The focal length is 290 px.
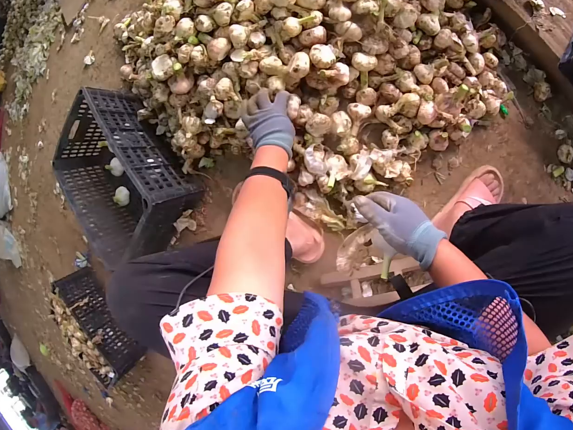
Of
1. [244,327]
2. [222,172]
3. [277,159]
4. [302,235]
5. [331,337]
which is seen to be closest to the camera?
[331,337]

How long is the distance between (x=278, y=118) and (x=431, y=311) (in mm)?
413

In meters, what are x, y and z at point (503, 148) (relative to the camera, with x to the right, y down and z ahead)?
(0.544, -0.167, 0.554)

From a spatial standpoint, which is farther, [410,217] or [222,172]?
[222,172]

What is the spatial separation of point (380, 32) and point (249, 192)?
418 mm

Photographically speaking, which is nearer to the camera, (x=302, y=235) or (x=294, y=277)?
(x=302, y=235)

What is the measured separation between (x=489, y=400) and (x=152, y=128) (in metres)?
0.915

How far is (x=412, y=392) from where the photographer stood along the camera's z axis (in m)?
0.165

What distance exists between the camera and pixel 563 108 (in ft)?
1.529

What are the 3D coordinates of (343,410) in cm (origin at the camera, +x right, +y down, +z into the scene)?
(3.2, 14.1, 16.7)

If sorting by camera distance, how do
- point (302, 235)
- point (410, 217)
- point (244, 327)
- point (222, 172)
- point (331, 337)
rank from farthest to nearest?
point (222, 172)
point (302, 235)
point (410, 217)
point (244, 327)
point (331, 337)

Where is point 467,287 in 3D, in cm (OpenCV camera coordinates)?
(18.8, 8.2, 25.2)

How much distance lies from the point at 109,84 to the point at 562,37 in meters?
1.397

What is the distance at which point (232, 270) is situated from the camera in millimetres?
309

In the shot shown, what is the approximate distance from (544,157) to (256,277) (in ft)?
2.551

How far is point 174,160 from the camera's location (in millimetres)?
764

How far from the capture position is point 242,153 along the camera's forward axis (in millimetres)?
716

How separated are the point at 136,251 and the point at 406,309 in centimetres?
58.3

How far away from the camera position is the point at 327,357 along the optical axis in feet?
0.656

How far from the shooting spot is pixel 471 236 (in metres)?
0.429

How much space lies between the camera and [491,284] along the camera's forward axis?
22.1cm

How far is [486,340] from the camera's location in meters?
0.232
